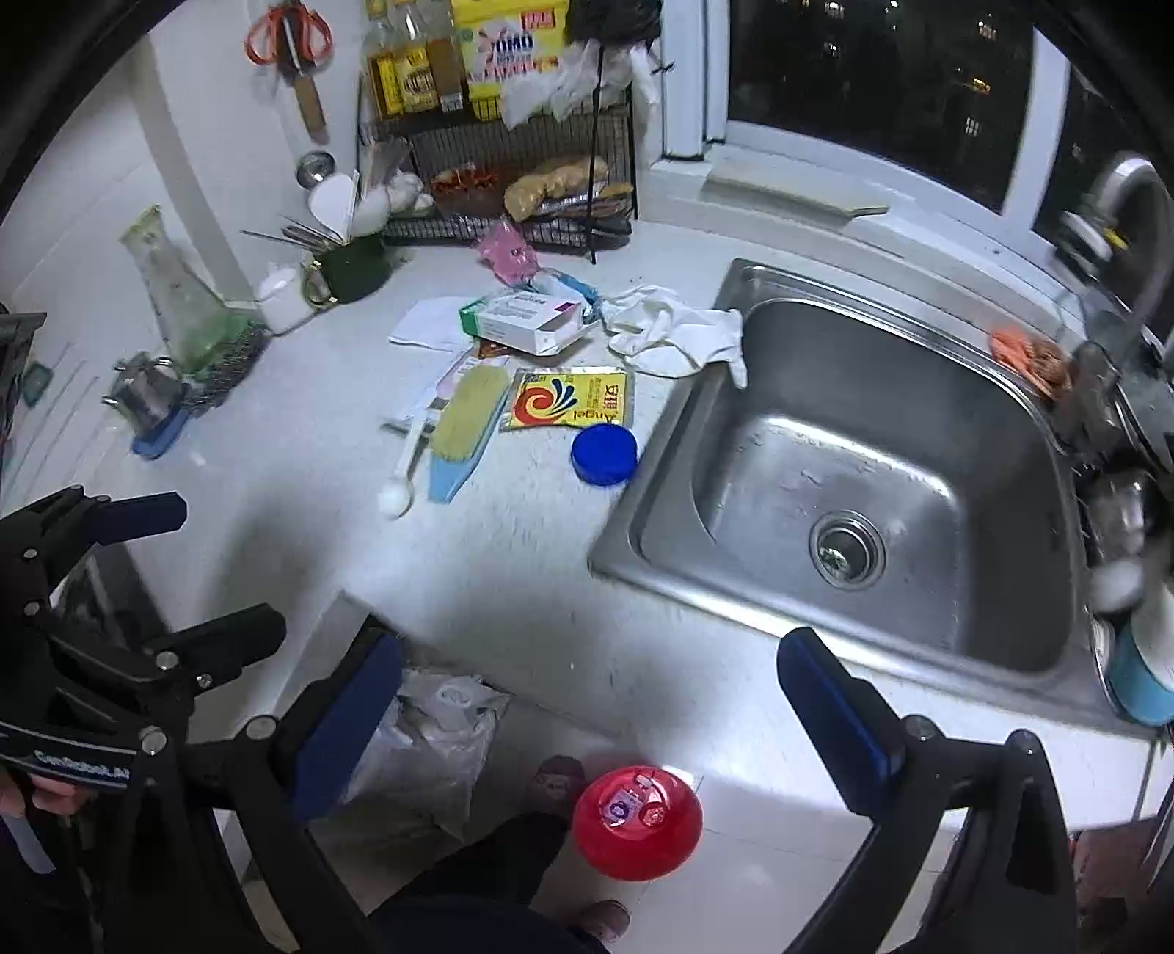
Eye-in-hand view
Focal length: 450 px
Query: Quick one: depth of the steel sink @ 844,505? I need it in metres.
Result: 0.467 m
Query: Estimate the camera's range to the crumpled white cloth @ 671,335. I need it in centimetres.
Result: 32.3 cm
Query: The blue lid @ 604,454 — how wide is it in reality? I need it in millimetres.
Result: 42 mm
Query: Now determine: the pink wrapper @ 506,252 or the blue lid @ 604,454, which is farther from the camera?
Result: The pink wrapper
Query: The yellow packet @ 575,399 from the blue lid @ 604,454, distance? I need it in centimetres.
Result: 6.4 cm
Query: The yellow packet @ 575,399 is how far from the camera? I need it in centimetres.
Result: 32.2 cm
